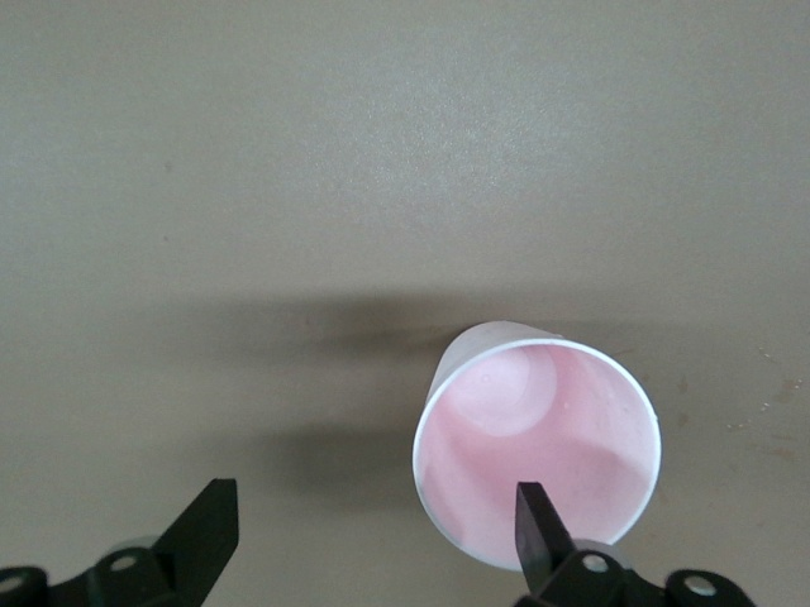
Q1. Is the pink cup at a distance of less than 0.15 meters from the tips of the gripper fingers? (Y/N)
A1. Y

